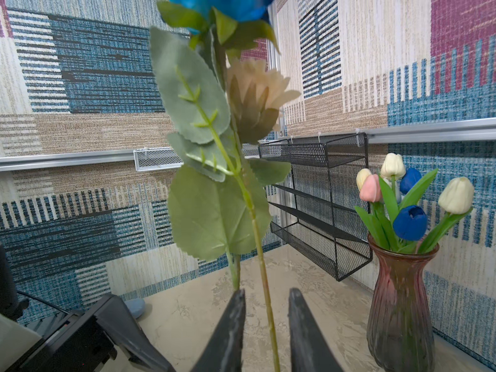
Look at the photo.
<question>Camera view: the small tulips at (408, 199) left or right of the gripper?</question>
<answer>Confirmed: right.</answer>
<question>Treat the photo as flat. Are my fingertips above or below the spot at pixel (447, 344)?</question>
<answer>The fingertips appear above the spot at pixel (447, 344) in the photo.</answer>
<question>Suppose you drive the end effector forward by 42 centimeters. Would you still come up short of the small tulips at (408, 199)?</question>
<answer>No.</answer>
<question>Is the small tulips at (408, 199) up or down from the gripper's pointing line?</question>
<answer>Move down.</answer>
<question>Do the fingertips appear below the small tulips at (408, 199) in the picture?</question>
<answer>Yes.</answer>
